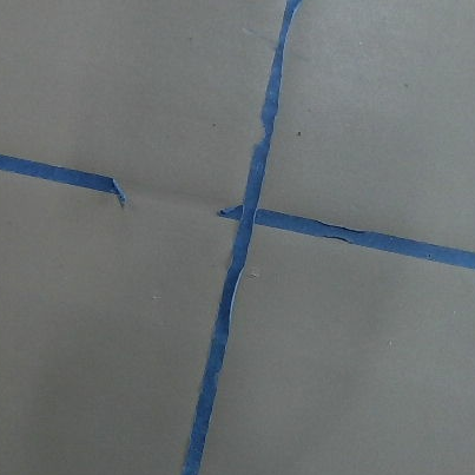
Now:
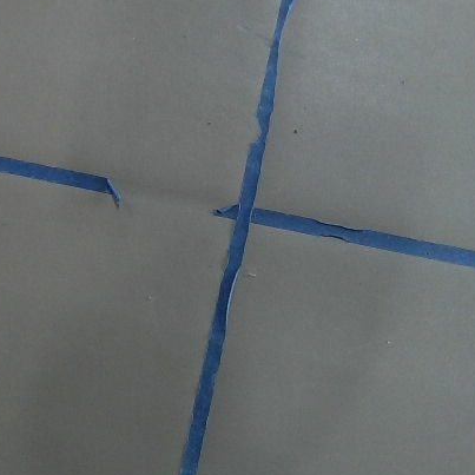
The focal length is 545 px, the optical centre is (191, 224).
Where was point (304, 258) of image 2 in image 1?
[307, 259]
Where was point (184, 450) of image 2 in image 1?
[186, 448]
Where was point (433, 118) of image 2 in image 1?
[435, 121]
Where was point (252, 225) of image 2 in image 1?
[256, 226]
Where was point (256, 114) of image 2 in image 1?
[260, 116]
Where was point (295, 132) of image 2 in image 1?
[299, 134]
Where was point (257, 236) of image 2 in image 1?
[261, 236]
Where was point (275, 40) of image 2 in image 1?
[280, 43]
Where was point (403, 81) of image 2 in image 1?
[406, 85]
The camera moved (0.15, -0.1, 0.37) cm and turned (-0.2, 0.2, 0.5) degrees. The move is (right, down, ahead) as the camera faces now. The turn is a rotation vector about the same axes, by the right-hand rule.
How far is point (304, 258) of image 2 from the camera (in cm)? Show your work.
Match in image 1: (307, 259)
Lens distortion: small
With the camera's turn undone = (307, 259) rotated by (0.2, -0.2, -0.5) degrees = (305, 256)
Shift in y = 256 - 258 = -2 px, too small to triangulate
Depth ≈ 33.8 cm
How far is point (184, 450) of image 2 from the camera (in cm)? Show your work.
Match in image 1: (186, 448)
Lens distortion: small
With the camera's turn undone = (186, 448) rotated by (0.2, -0.2, -0.5) degrees = (186, 446)
Shift in y = 446 - 450 = -4 px, too small to triangulate
Depth ≈ 33.3 cm
